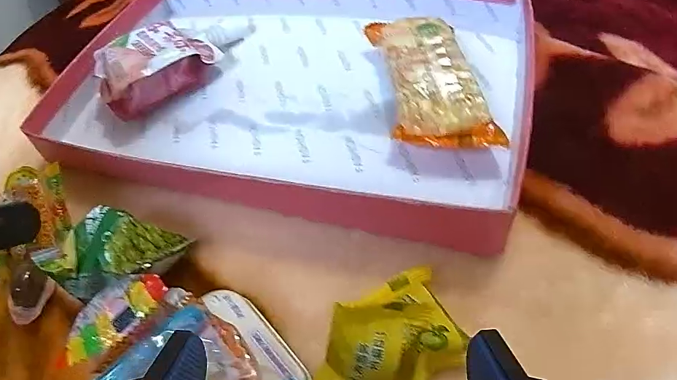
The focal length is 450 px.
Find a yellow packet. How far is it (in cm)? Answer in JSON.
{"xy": [389, 349], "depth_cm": 13.4}
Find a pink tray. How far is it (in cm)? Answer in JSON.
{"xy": [265, 185], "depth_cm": 17.7}
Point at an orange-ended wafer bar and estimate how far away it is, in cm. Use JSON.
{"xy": [436, 87], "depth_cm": 20.0}
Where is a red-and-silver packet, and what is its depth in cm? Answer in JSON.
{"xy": [156, 73], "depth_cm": 23.2}
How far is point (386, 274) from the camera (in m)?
0.178
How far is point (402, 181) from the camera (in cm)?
19.9
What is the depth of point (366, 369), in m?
0.133
